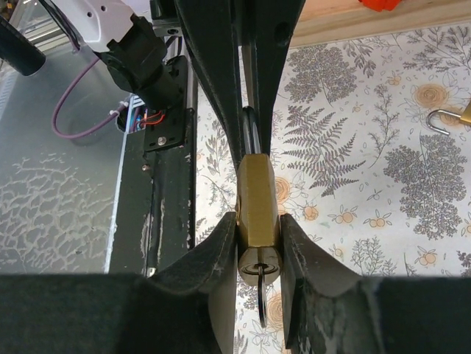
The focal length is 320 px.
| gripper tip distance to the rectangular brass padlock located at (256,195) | 1.3in |
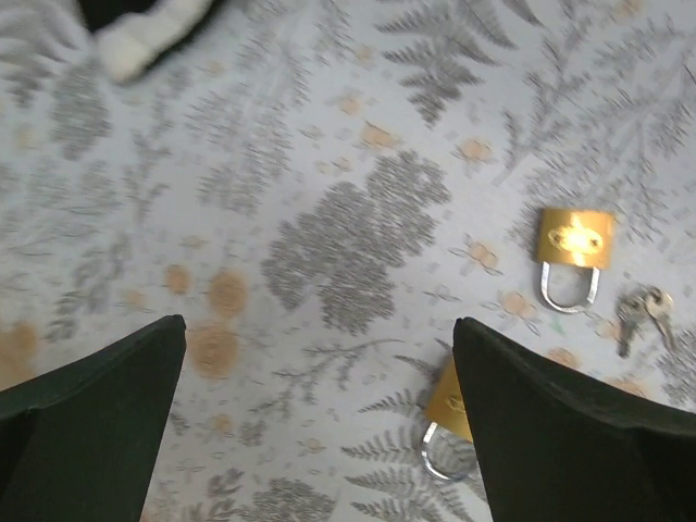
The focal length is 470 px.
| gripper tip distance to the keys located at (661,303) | 8.4in |
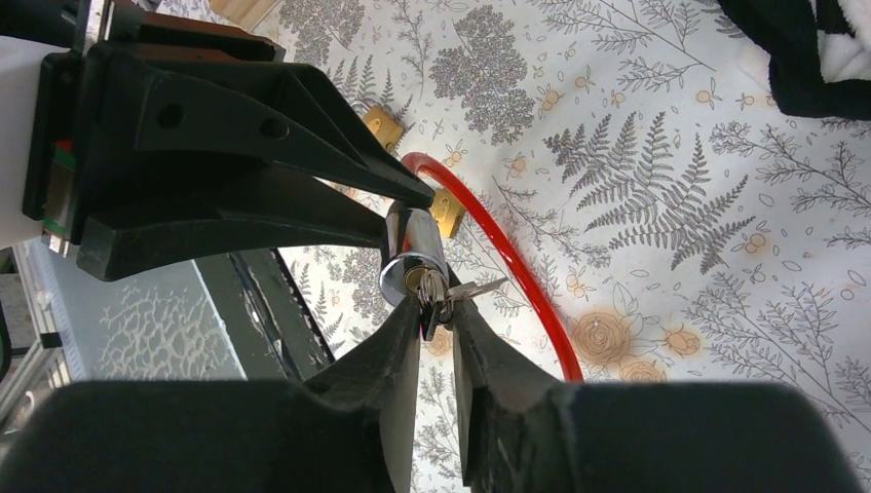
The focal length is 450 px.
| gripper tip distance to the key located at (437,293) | 0.3in |
